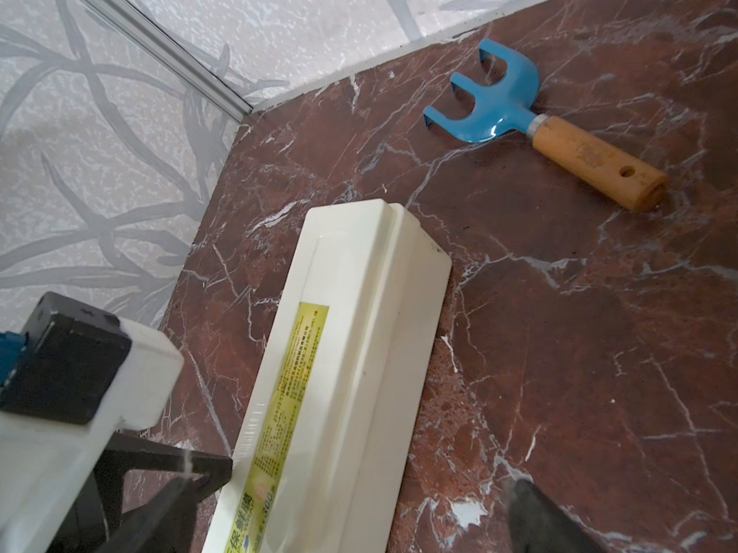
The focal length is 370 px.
Looking at this photo, is the spot at (421, 452) or the spot at (172, 169) farther from where the picture was taken? Answer: The farther one is the spot at (172, 169).
Looking at this photo, is the spot at (114, 193) or the spot at (649, 73) farther from where the picture was taken? Answer: The farther one is the spot at (114, 193).
The blue hand rake @ (505, 109) is how far from the camera? Answer: The blue hand rake @ (505, 109) sits about 0.283 m away.
Depth estimate for the spot at (478, 299), please. Answer: That's 0.268 m.
From where this photo was taken, how far away is the spot at (416, 456)? Answer: It's about 0.256 m away.
Report the depth value at the spot at (555, 193). Answer: I'd say 0.260 m.
what is distance between the spot at (416, 456) and the blue hand rake @ (505, 109) Answer: Close to 0.241 m.
